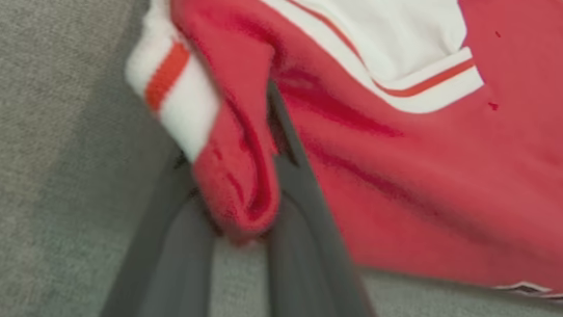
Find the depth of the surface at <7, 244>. Roughly 12.2 cm.
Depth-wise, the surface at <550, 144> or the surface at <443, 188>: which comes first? The surface at <443, 188>.
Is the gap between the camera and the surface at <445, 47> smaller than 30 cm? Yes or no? Yes.
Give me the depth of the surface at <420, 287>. Roughly 20.8 cm.
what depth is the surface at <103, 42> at Roughly 14.4 cm.
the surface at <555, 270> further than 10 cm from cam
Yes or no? Yes.
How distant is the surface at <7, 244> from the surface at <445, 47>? Roughly 17.3 cm.
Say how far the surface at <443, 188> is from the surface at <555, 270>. Roughly 8.8 cm.
